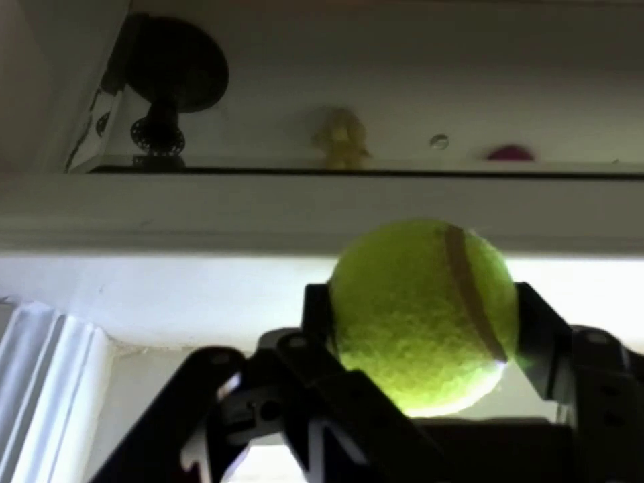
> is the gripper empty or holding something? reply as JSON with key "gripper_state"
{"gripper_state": "holding"}
> How much distance separates the camera from the tennis ball @ (413, 349)? Use a full sentence.
Measured from the camera, the tennis ball @ (413, 349) is 5.2in away.
> Which has more distance from the camera: point (20, 75) or point (41, 31)? Use a full sentence.
As for point (41, 31) and point (20, 75), the farther away is point (41, 31).
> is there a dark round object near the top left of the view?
yes, there is
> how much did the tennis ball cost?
can't tell from the photo
> Is point (563, 74) more than 9.3in from where the picture was taken?
yep
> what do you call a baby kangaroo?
a joey
> What is the depth value of point (412, 263)? Use a full sentence.
The scene depth at point (412, 263) is 5.4in.
